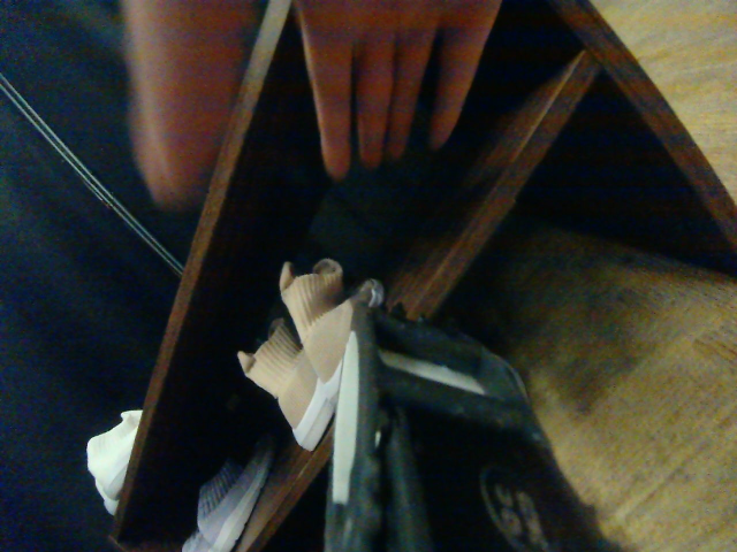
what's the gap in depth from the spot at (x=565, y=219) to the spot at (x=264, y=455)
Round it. 6 cm.
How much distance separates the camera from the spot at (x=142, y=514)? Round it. 35 cm.
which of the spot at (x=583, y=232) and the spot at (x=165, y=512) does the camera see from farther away The spot at (x=165, y=512).
